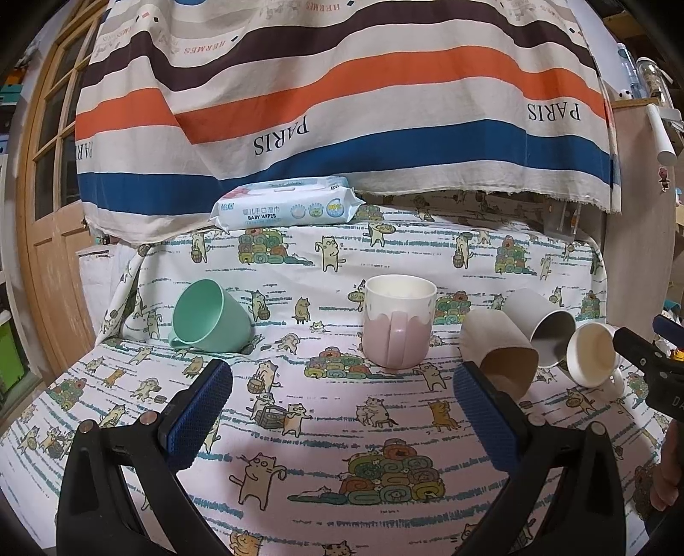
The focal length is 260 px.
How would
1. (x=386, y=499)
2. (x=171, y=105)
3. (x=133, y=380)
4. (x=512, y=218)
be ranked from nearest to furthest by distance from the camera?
(x=386, y=499) < (x=133, y=380) < (x=171, y=105) < (x=512, y=218)

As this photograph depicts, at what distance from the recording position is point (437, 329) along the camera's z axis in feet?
1.246

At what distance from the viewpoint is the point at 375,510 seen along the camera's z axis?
127 millimetres

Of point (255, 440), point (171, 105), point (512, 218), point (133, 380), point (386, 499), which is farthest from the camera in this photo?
point (512, 218)

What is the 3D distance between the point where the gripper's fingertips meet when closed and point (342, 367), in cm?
17.6

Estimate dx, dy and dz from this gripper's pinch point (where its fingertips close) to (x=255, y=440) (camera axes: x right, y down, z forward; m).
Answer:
(-0.071, 0.096, 0.056)

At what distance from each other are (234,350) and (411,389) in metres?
0.230

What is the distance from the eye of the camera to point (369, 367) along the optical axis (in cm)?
29.6

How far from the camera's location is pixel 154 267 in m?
0.342

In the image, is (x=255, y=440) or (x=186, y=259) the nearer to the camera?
(x=255, y=440)

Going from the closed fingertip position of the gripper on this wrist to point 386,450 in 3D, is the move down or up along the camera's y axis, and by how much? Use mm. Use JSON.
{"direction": "down", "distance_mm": 98}

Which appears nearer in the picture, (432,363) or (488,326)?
(488,326)

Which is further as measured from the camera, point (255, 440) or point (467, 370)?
point (255, 440)

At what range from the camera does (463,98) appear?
29.2 centimetres

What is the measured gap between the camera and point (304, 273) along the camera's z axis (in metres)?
0.370

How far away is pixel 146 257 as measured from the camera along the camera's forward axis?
32.6 cm

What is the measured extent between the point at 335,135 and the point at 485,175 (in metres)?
0.240

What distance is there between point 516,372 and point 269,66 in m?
0.538

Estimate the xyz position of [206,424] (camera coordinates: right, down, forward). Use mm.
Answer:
(-49, 51, 77)

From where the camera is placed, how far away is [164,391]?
0.751 ft

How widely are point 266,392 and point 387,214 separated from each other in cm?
34.0

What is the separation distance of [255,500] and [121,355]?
0.305 m

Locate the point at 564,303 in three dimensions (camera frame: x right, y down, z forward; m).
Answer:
(0.453, 0.037, 0.389)

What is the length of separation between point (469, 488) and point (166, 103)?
0.587 meters

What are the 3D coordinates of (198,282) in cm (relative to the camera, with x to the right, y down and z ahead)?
(-19.2, -0.4, 32.0)

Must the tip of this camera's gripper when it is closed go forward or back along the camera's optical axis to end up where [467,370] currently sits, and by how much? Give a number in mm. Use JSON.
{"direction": "back", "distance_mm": 38}

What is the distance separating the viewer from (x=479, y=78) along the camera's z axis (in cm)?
26.1
